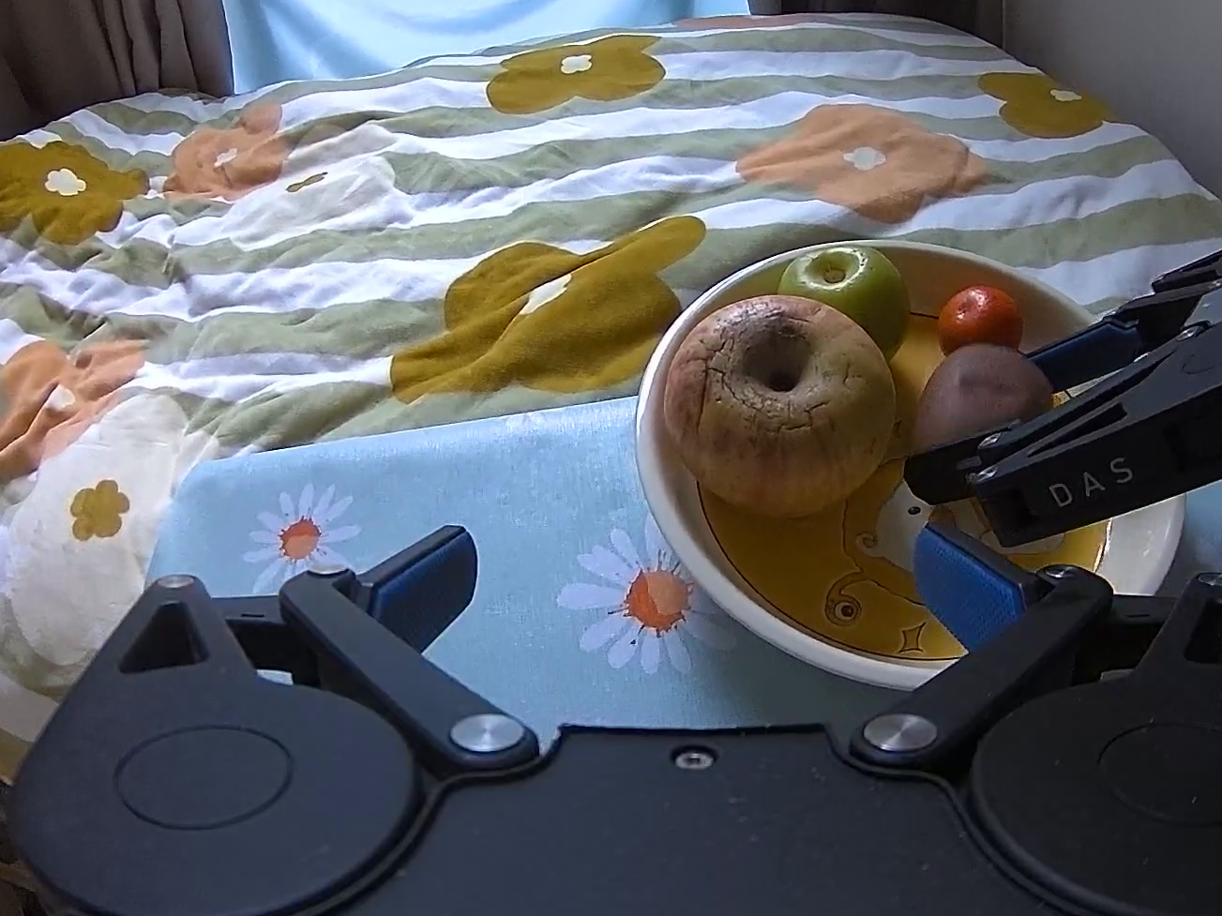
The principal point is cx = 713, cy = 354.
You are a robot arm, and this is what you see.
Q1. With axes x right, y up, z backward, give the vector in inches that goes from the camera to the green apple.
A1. 2.3, 1.4, -10.0

